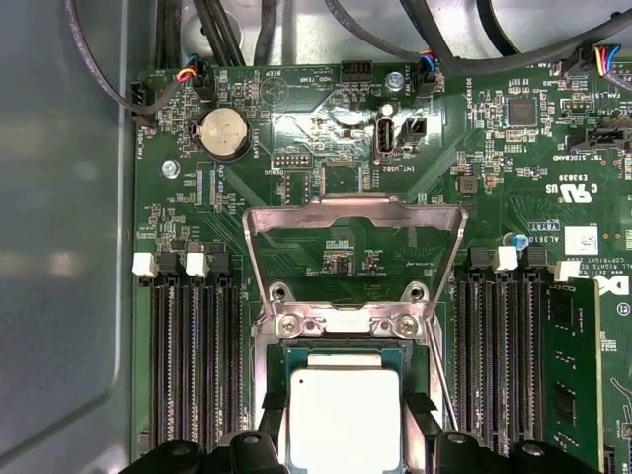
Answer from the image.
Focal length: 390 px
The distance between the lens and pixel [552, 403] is 14.5 cm.
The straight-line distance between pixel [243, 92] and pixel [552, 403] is 17.4 cm.
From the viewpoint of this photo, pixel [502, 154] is 15.9 cm away.
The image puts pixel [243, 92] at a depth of 16.6 cm.
